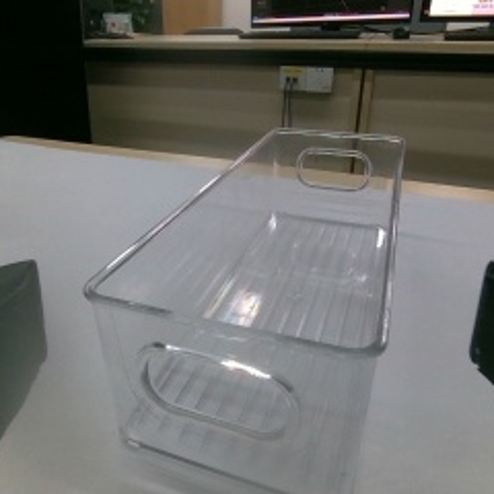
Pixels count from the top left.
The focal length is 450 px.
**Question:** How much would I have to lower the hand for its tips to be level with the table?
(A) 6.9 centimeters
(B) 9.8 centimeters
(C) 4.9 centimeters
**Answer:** (B)

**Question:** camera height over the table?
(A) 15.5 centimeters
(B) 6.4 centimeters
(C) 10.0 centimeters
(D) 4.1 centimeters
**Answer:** (A)

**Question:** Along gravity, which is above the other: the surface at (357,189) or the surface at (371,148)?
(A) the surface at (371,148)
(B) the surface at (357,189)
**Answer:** (A)

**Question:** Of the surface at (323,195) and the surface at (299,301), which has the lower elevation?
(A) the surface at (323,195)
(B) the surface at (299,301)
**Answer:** (B)

